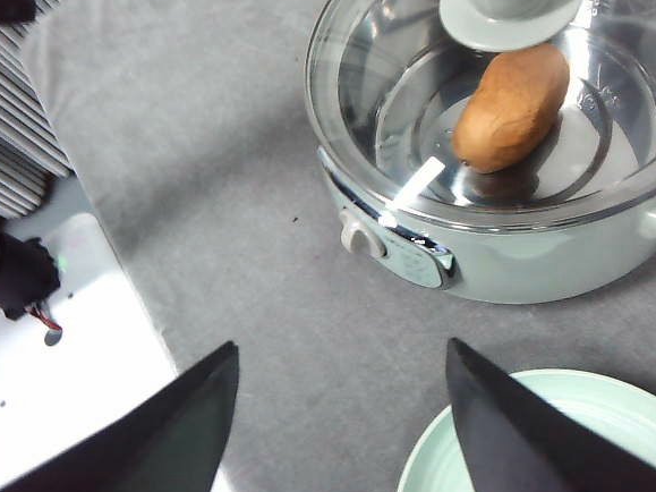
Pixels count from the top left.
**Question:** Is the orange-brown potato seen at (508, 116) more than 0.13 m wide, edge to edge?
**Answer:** no

